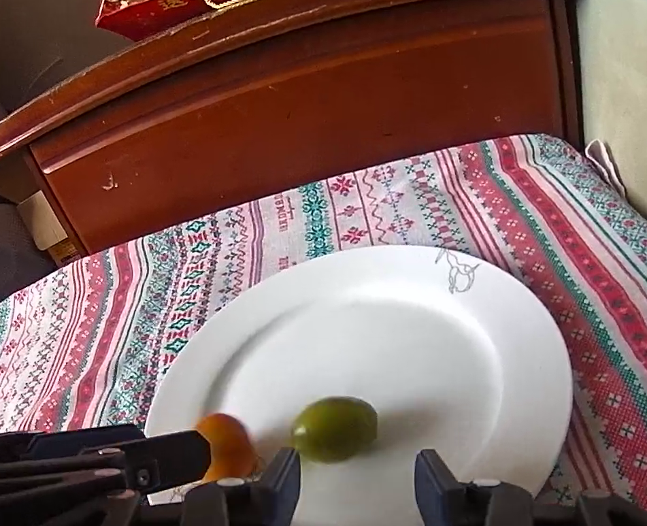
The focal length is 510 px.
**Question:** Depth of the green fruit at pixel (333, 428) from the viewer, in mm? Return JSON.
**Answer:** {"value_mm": 196}

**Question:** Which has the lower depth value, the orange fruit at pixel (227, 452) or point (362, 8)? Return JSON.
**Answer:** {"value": "orange fruit at pixel (227, 452)"}

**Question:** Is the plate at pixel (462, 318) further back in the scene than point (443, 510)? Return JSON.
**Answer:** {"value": true}

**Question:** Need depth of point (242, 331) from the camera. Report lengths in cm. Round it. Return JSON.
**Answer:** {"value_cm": 28}

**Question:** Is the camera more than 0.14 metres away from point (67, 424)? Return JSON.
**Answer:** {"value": true}

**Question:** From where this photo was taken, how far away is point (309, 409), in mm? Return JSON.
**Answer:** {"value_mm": 202}

